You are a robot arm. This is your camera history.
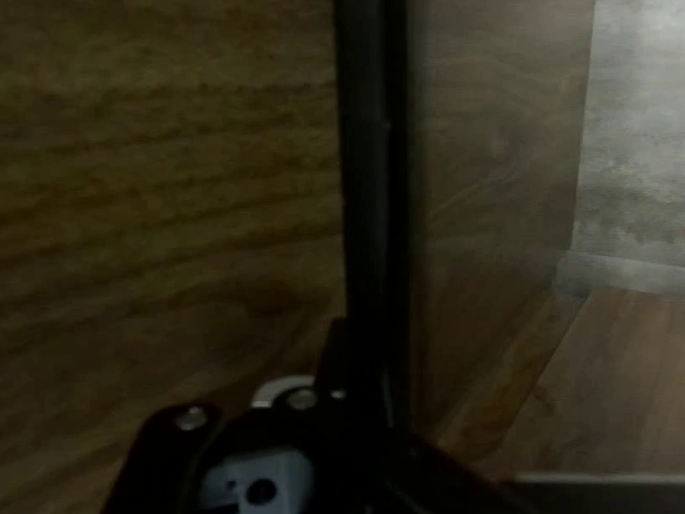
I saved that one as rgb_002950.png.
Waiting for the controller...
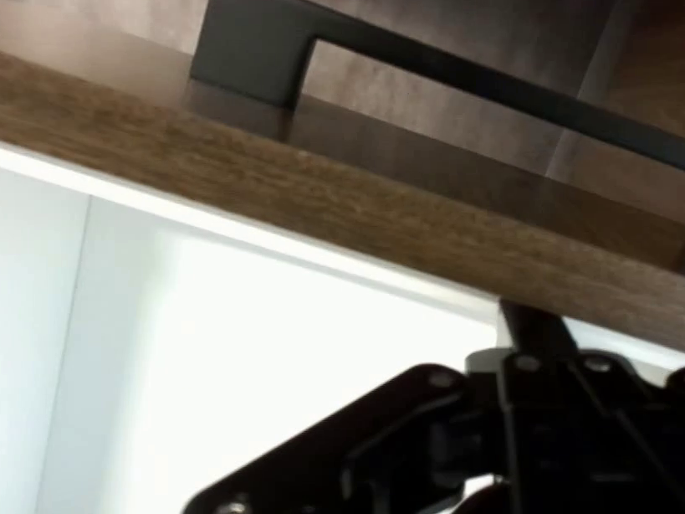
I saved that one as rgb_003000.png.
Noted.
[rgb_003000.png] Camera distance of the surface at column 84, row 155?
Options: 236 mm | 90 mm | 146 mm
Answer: 146 mm
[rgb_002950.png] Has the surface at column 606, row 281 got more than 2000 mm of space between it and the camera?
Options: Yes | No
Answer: No
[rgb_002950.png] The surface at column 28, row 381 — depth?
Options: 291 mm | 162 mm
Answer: 162 mm
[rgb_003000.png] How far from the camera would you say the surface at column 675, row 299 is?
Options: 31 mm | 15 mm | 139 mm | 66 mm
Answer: 139 mm
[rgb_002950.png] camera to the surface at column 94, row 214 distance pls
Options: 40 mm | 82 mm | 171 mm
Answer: 171 mm
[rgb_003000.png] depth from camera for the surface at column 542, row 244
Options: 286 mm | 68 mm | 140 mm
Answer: 140 mm
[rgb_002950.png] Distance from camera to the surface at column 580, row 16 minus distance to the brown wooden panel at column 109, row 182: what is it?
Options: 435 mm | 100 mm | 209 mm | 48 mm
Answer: 435 mm
